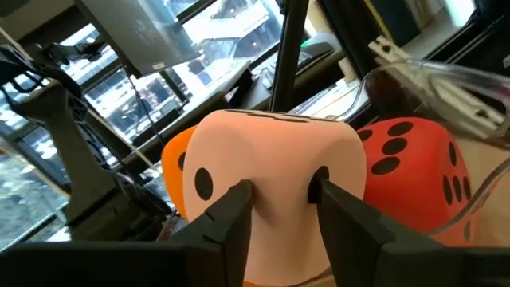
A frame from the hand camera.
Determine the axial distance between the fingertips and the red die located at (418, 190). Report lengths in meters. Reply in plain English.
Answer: The axial distance from the jaws to the red die located at (418, 190) is 0.033 m.
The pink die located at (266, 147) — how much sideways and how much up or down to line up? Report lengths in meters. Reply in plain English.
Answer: The gripper is lined up with the pink die located at (266, 147) once it moves 0.006 m to the left and 0.019 m up.
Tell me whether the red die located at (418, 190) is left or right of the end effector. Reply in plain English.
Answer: Compared with the jaws, the red die located at (418, 190) is off to the right.
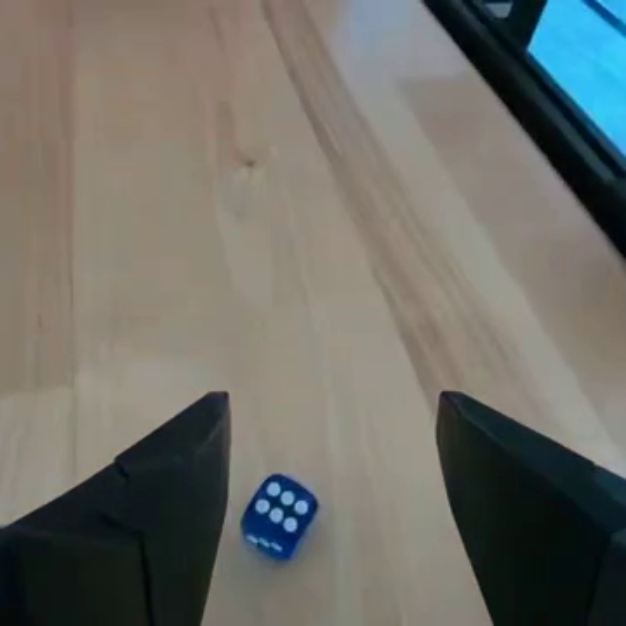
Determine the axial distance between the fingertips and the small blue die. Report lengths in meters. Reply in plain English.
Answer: The axial distance from the jaws to the small blue die is 0.008 m.
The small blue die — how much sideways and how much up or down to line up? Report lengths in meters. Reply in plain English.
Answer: The gripper is lined up with the small blue die once it moves 0.009 m to the left and 0.029 m down.
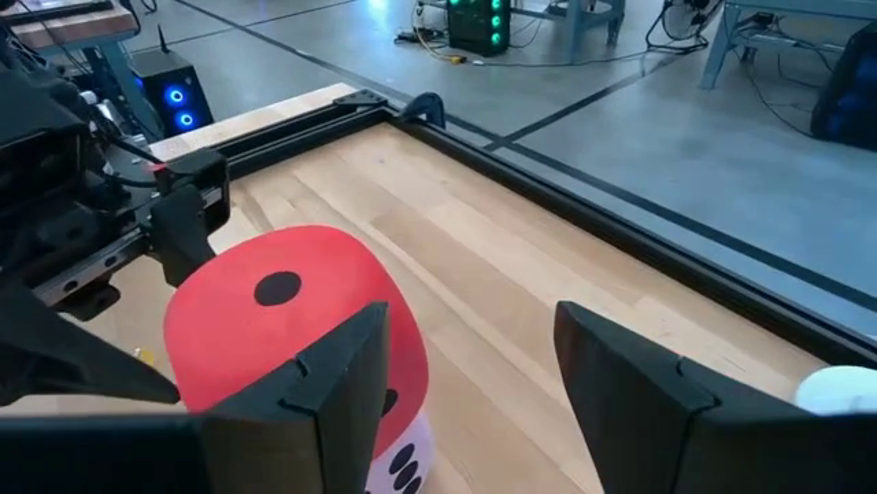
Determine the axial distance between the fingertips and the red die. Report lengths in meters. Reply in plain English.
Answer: The axial distance from the jaws to the red die is 0.047 m.
